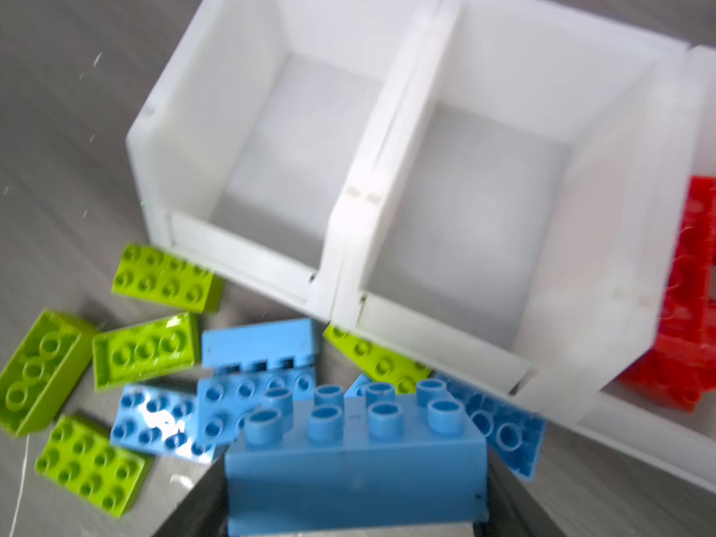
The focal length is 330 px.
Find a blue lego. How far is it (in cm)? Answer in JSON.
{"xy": [354, 465], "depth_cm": 7.6}
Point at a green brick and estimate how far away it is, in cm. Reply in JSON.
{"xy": [23, 401], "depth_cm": 19.7}
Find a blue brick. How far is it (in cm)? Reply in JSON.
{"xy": [157, 418], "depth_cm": 19.3}
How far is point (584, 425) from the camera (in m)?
0.167
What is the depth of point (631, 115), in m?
0.168
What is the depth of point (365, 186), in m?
0.150
